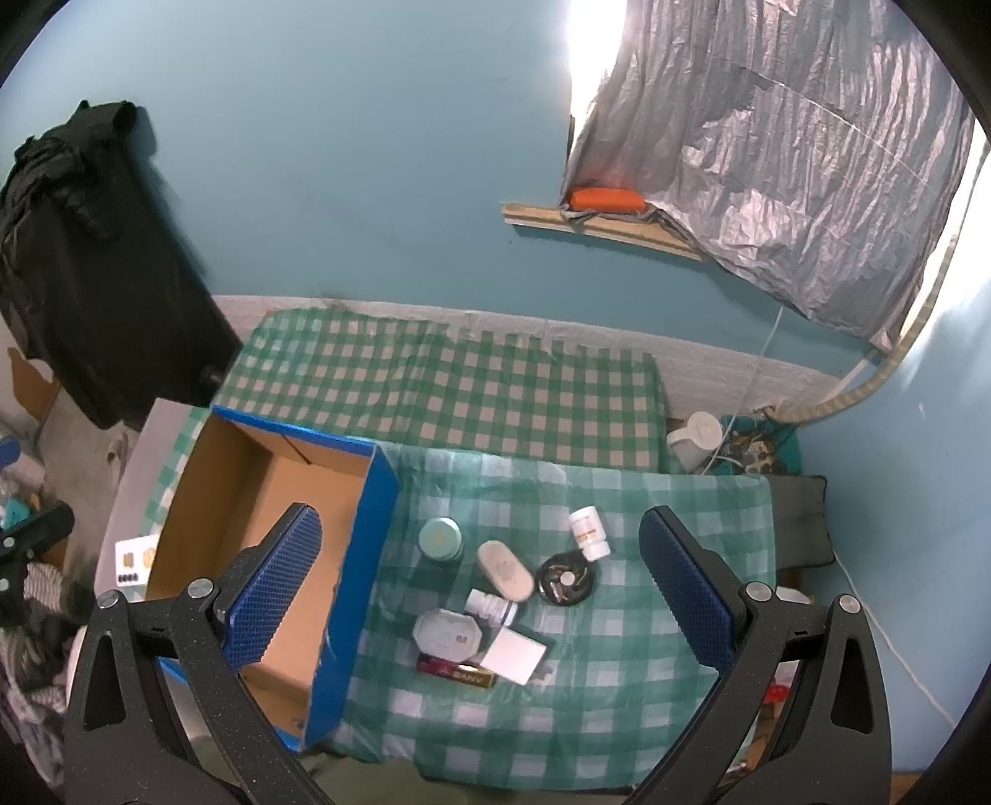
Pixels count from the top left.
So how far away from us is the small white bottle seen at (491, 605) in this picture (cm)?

~34.0 cm

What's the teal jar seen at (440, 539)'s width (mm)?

~42 mm

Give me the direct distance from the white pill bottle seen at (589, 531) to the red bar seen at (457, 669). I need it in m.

~0.200 m

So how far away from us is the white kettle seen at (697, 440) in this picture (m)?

~0.933 m

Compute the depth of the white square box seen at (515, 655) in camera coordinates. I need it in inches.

~12.3 in

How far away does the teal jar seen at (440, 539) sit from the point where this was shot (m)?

~0.342 m

